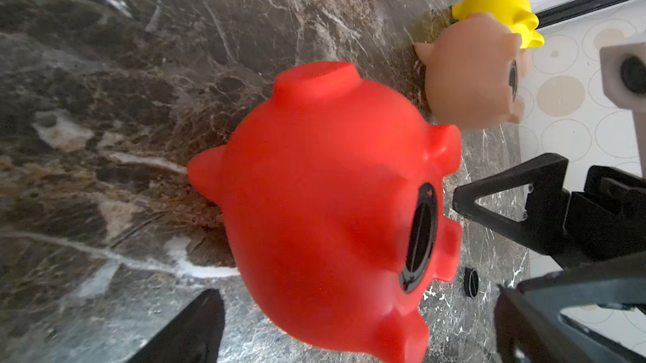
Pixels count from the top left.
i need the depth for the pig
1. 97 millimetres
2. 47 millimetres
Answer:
1
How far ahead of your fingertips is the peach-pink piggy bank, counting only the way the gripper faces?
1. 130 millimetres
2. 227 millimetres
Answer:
2
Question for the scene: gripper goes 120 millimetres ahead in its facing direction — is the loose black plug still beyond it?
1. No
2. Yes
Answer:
2
